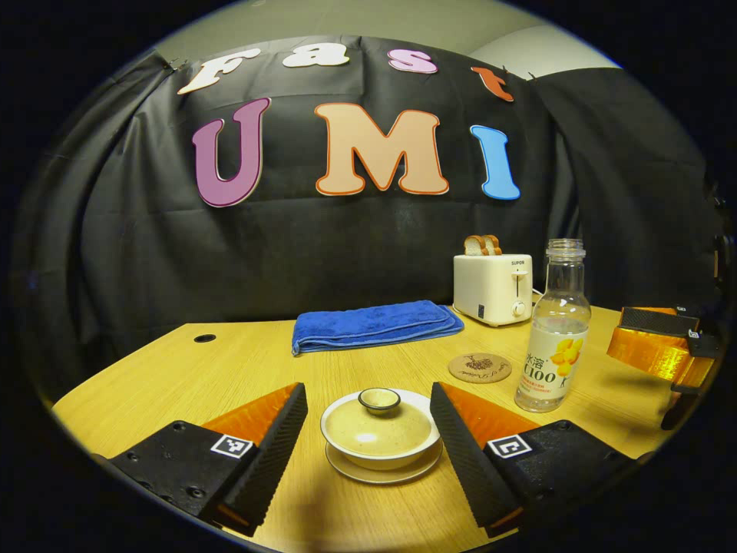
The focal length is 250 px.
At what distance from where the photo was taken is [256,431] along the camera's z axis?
0.080 m

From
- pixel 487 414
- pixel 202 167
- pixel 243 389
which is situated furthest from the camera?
pixel 202 167

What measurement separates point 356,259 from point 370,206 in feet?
0.517

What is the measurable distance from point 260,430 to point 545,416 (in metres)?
0.247

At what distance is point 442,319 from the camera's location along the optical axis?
1.579 feet

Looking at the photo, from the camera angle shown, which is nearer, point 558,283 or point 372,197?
point 558,283

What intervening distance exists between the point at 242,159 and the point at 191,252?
310mm

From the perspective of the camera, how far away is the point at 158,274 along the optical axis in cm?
51.3

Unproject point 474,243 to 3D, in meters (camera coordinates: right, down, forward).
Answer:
(0.240, -0.087, 0.518)

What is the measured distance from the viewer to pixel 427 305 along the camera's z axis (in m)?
0.581

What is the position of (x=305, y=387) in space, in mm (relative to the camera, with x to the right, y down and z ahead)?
(-83, 165, 286)

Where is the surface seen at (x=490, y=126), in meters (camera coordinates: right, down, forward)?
(0.410, -0.580, 0.609)

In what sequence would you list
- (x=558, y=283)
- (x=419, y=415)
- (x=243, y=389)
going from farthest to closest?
(x=243, y=389) → (x=558, y=283) → (x=419, y=415)

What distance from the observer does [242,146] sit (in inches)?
18.14

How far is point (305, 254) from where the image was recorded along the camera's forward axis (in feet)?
1.954

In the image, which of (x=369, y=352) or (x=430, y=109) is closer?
(x=369, y=352)

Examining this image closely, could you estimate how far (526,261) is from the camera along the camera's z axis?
0.397 metres

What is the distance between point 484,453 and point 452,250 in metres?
0.635

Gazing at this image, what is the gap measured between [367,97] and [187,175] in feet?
1.918

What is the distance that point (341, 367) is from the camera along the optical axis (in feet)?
1.132

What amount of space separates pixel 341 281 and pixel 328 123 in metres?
0.495

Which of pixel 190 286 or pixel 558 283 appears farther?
pixel 190 286

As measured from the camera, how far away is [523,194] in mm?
645
